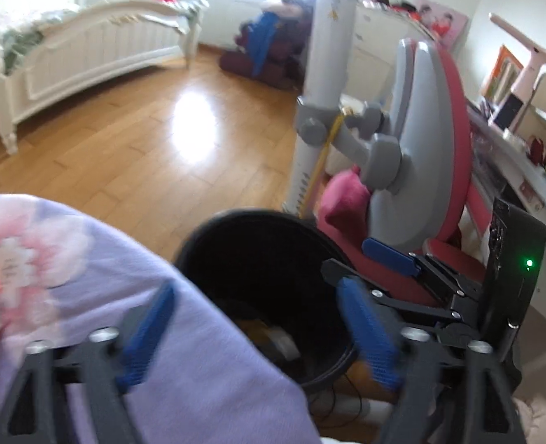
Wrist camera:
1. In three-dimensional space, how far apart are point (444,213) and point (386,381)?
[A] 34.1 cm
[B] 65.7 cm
[A]
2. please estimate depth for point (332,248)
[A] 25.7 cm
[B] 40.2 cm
[B]
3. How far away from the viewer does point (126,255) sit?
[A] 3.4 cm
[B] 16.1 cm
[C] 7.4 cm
[B]
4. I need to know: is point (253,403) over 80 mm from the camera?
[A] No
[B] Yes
[B]
